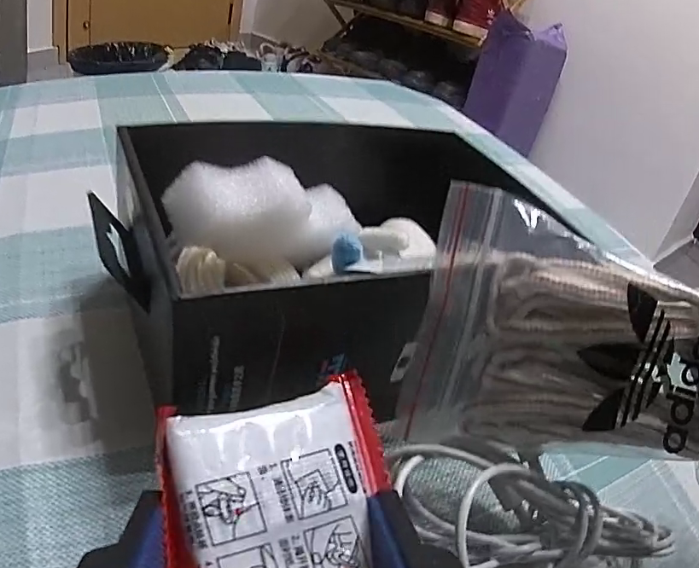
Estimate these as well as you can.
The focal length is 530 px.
<question>So is the surface at (318, 315) further from the camera than 300 mm, would you say?</question>
<answer>No</answer>
<question>Depth estimate for the surface at (184, 132), please. Reply in plain English.</question>
<answer>The z-distance from the camera to the surface at (184, 132) is 209 mm.</answer>
<question>The surface at (428, 157) further away than the surface at (656, 221)?</question>
<answer>No</answer>
<question>Which is at less depth: the surface at (489, 68) or the surface at (546, 158)? Reply in plain English.</question>
<answer>Comparing how far the surface at (489, 68) and the surface at (546, 158) are from the camera, the nearer is the surface at (489, 68).</answer>
<question>Range to the surface at (197, 511)? Reply in plain English.</question>
<answer>The image puts the surface at (197, 511) at a depth of 101 mm.</answer>
<question>How far are the surface at (656, 221) and the surface at (318, 315) from each other? Reply in plain English.</question>
<answer>The Euclidean distance from the surface at (656, 221) to the surface at (318, 315) measures 1500 mm.</answer>
